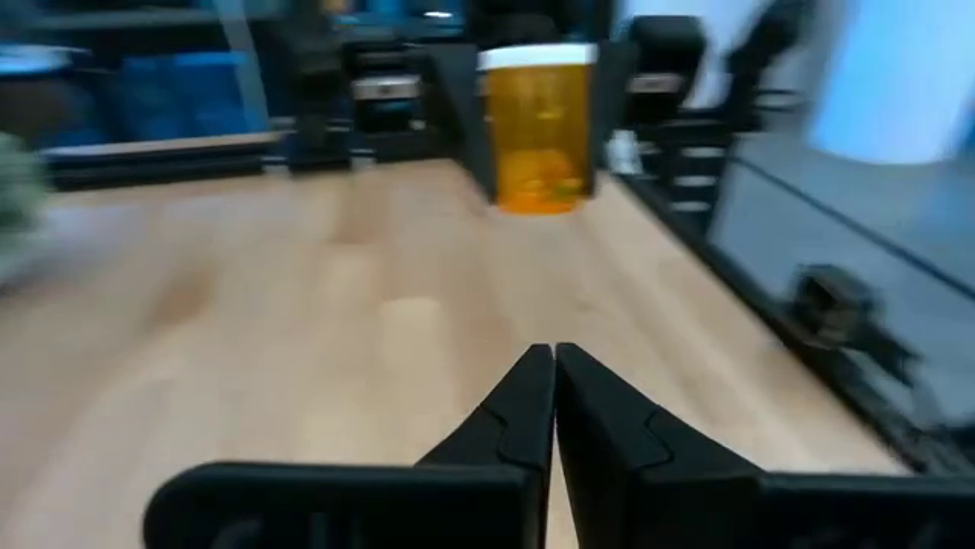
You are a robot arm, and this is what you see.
Before I do anything, I need to know how wide the bottle is. Answer in a sentence.
Answer:
Edge to edge, the bottle spans 0.042m.
What depth would a depth sensor at the camera report for the bottle? Answer in a sentence.
Answer:
In this image, the depth of the bottle is roughly 0.202m.
what length is the bottle
Answer in a sentence.
Answer:
The physical length of the bottle comes to roughly 0.067m.
